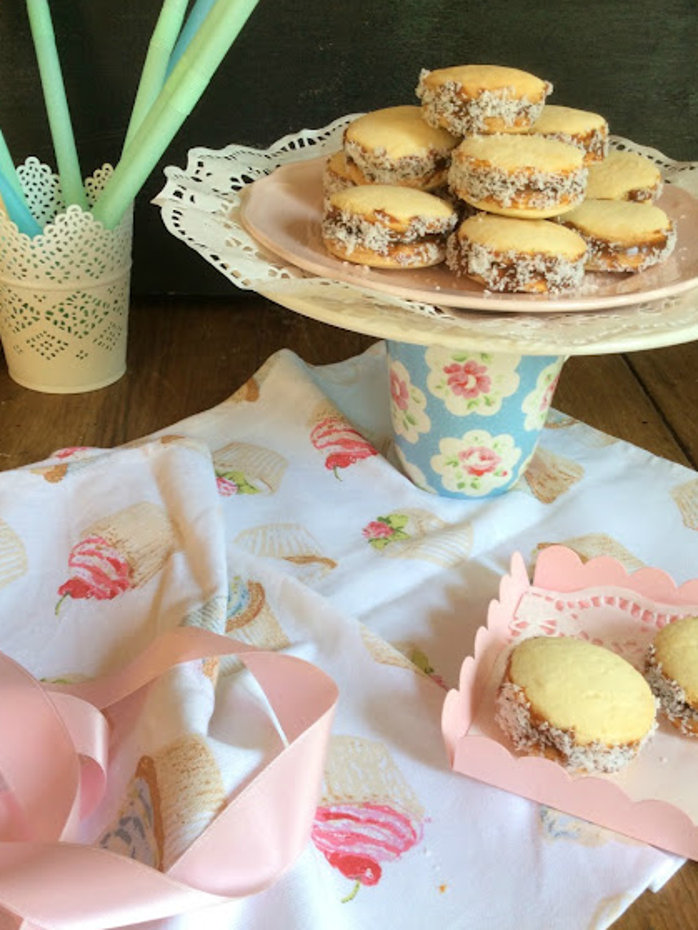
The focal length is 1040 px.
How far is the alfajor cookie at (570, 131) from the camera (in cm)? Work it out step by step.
Edges: (541, 112), (608, 150)
Actual size ≈ 4.6 cm
Size in the image = sqrt((608 - 541)^2 + (150 - 112)^2) = 77 px
Distance from the camera = focal length * actual size / size in the image = 1040 * 4.6 / 77 = 62.1 cm
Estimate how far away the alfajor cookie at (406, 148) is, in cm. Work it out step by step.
Edges: (343, 145), (455, 145)
Actual size ≈ 6.6 cm
Size in the image = 455 - 343 = 112 px
Distance from the camera = focal length * actual size / size in the image = 1040 * 6.6 / 112 = 61.3 cm
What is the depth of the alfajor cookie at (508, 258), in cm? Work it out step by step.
Edges: (447, 247), (585, 265)
Actual size ≈ 7.3 cm
Size in the image = sqrt((585 - 447)^2 + (265 - 247)^2) = 139 px
Distance from the camera = focal length * actual size / size in the image = 1040 * 7.3 / 139 = 54.6 cm
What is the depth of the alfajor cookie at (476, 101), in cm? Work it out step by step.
Edges: (419, 103), (552, 92)
Actual size ≈ 7.6 cm
Size in the image = sqrt((552 - 419)^2 + (103 - 92)^2) = 133 px
Distance from the camera = focal length * actual size / size in the image = 1040 * 7.6 / 133 = 59.4 cm
